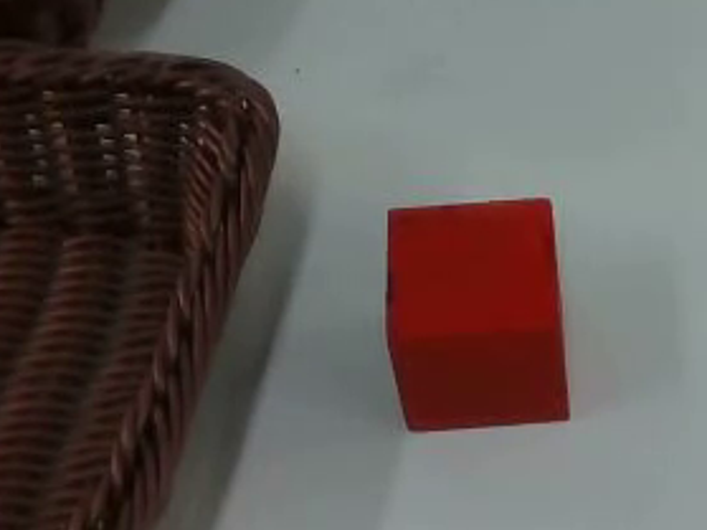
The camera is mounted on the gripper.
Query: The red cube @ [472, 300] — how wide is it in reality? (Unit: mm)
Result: My estimate is 48 mm.
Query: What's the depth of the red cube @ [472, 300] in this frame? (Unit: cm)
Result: I'd say 43.6 cm.
